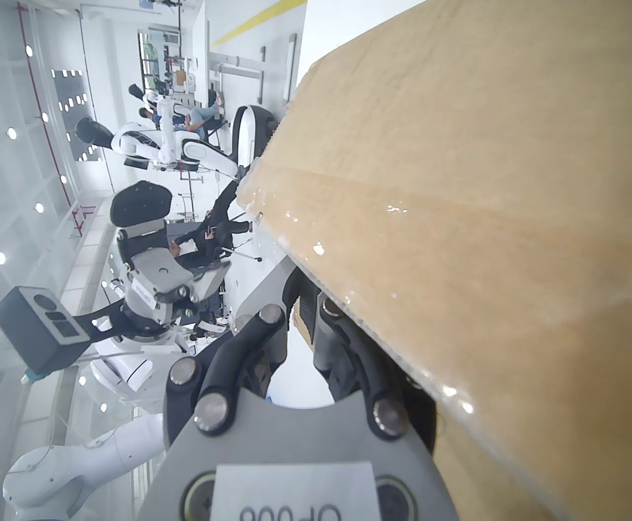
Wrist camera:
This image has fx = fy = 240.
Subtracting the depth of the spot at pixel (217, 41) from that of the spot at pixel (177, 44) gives 139cm.
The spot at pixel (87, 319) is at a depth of 23cm.
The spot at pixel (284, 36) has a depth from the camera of 181cm.
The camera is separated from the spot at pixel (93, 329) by 22cm.
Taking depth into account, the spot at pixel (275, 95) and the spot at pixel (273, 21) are 63cm apart.
